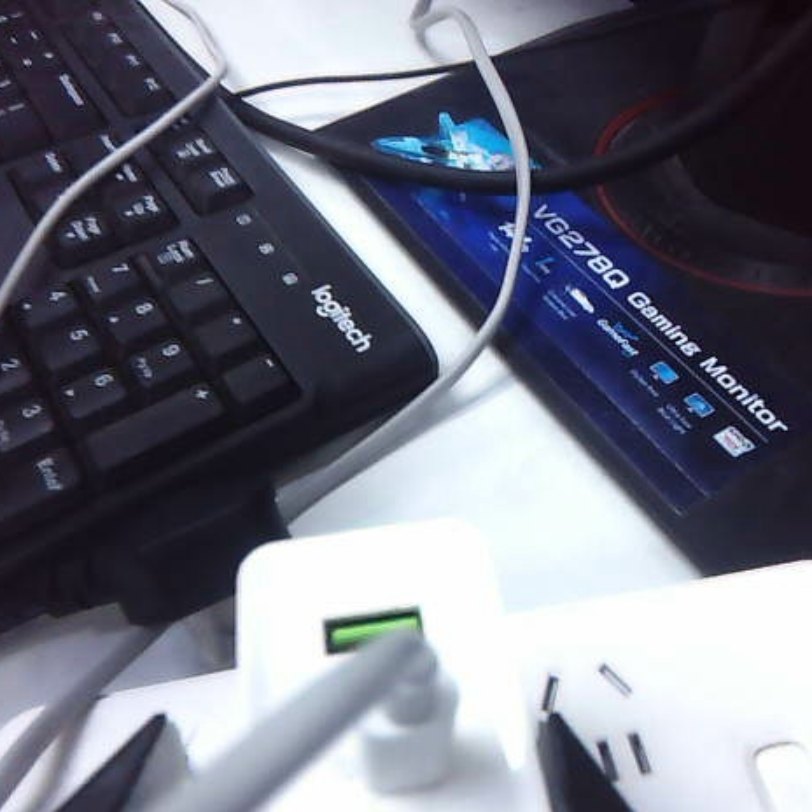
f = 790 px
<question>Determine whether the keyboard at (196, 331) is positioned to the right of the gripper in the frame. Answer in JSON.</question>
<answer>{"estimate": false}</answer>
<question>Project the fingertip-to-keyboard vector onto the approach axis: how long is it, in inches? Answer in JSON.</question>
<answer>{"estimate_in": 6}</answer>
